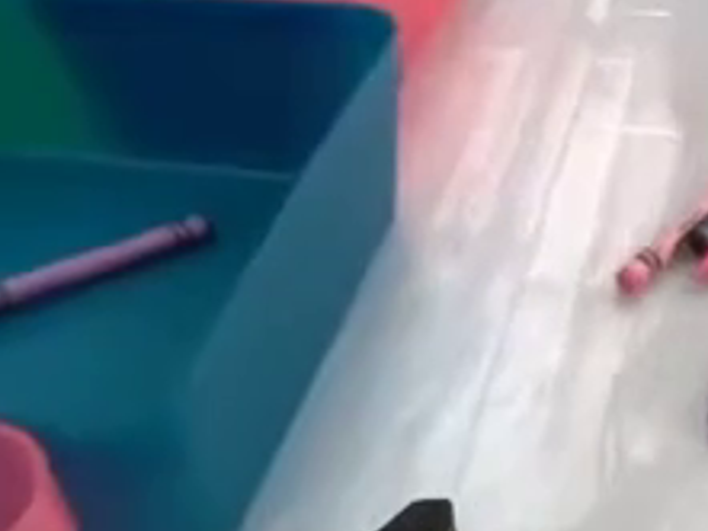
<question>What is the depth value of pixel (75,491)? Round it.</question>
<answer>It's roughly 10 inches from the lens.</answer>
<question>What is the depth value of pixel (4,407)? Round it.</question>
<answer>It's roughly 13 inches from the lens.</answer>
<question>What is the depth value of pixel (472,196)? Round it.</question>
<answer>It's roughly 15 inches from the lens.</answer>
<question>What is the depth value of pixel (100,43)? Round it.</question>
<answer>It's roughly 16 inches from the lens.</answer>
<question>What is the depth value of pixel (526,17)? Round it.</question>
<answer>It's roughly 19 inches from the lens.</answer>
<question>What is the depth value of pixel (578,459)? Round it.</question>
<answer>It's roughly 11 inches from the lens.</answer>
